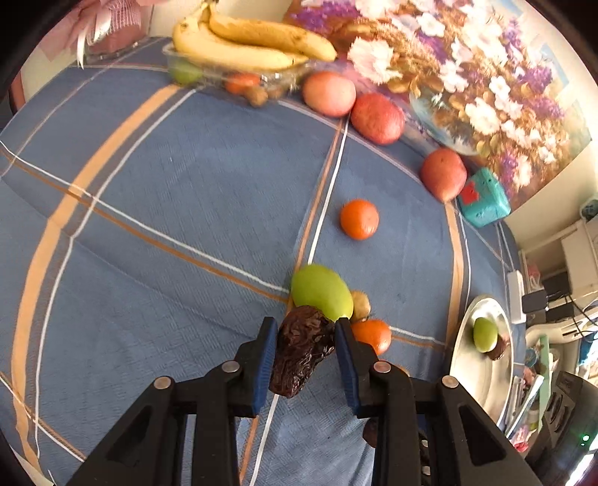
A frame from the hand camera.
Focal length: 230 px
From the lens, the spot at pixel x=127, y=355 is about 11.1 centimetres away.
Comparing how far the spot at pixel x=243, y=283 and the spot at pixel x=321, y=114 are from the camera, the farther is the spot at pixel x=321, y=114.
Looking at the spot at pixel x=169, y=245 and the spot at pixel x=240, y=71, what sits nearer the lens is the spot at pixel x=169, y=245.
